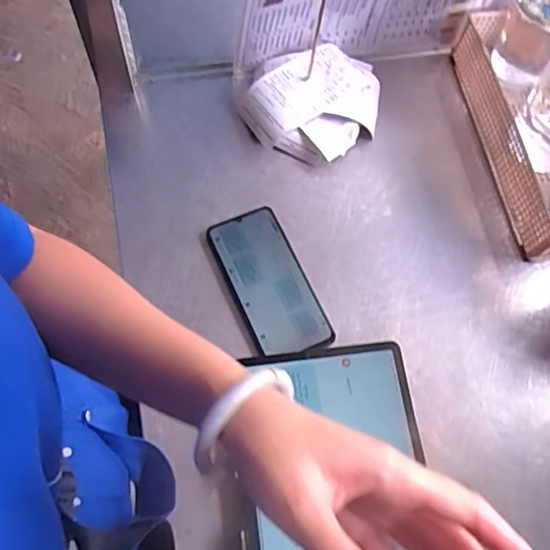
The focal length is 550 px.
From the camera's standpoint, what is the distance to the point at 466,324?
0.582 meters

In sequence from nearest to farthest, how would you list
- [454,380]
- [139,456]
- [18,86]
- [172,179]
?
[139,456] → [454,380] → [172,179] → [18,86]

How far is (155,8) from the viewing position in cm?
83.6

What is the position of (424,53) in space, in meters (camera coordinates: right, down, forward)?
(0.195, -0.289, 0.720)

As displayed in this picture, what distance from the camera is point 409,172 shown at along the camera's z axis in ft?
2.264

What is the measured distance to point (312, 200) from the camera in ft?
2.050

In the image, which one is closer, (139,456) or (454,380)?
(139,456)

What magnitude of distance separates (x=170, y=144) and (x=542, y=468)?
0.521m

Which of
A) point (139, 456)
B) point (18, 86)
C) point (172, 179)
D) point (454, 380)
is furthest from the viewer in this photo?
point (18, 86)

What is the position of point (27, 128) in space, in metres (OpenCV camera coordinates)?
(-0.730, -0.432, 1.629)

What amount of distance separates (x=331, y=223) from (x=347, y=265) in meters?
0.051

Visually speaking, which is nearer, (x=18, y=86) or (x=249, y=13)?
(x=249, y=13)

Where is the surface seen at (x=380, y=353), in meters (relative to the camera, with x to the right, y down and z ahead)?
(0.103, 0.076, 0.538)

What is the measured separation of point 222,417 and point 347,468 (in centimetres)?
6.2

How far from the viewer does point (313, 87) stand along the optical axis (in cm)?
63.6

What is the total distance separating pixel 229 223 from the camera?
1.954 feet

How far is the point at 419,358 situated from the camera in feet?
1.844

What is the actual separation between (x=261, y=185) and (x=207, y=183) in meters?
0.060

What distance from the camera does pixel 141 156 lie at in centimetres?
63.4

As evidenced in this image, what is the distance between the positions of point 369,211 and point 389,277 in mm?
81

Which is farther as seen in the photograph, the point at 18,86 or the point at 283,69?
the point at 18,86

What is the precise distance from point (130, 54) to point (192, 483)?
0.463m

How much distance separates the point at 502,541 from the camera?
23.9cm
